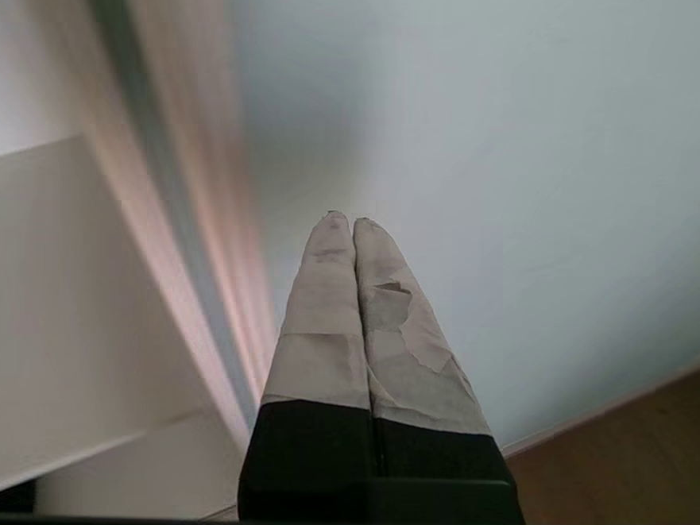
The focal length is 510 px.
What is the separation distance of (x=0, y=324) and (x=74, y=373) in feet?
0.411

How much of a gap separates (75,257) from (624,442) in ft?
3.778

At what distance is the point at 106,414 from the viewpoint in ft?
1.686

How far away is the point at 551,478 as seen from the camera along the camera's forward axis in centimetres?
109.1

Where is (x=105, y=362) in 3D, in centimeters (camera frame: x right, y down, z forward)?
(-27.6, 11.3, 54.9)

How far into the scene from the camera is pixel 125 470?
3.041 ft

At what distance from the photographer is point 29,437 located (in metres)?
0.492

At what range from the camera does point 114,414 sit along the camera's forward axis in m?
0.515

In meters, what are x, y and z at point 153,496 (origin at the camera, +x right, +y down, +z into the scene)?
(-0.362, 0.431, 0.905)

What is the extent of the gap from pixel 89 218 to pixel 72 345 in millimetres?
207

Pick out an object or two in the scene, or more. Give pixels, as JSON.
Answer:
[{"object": "sliding wardrobe door", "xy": [506, 171]}]

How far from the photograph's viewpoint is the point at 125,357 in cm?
55.5

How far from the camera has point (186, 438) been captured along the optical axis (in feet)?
3.194

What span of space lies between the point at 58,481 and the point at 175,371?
57.1cm

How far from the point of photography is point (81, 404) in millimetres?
517
